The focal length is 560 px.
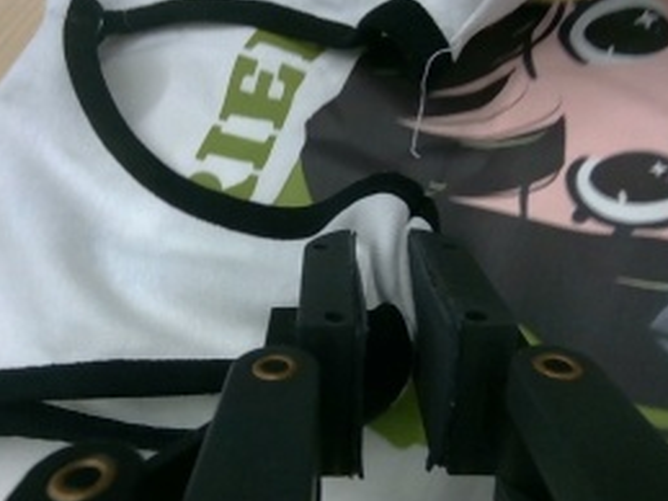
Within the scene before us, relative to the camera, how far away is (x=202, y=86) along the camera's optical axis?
17.1 cm

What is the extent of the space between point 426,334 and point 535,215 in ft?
0.164

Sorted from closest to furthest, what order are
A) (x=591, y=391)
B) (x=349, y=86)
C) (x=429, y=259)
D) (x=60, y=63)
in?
1. (x=591, y=391)
2. (x=429, y=259)
3. (x=349, y=86)
4. (x=60, y=63)

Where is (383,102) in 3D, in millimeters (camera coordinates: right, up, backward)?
(13, 39, -148)

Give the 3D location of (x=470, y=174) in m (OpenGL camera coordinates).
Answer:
(0.032, 0.018, -0.131)

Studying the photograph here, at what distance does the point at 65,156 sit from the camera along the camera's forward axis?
167 mm

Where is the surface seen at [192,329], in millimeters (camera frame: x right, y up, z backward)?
(-29, -16, -117)

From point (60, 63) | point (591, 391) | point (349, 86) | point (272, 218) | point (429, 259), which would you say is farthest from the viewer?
point (60, 63)

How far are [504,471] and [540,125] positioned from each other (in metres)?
0.086

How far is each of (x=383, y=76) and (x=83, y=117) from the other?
9.3cm

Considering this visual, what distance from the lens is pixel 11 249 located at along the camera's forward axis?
0.508 feet

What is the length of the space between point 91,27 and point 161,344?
0.124 meters

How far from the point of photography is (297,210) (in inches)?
5.04

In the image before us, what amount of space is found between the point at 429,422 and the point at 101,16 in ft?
0.579

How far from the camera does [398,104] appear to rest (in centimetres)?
14.6

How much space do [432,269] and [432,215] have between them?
0.035m

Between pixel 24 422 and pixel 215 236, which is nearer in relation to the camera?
pixel 24 422

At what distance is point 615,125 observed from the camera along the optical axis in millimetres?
125

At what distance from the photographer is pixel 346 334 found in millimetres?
74

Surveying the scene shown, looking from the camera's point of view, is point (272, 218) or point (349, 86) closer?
point (272, 218)

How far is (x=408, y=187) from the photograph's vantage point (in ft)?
0.415

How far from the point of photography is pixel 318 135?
15.0cm
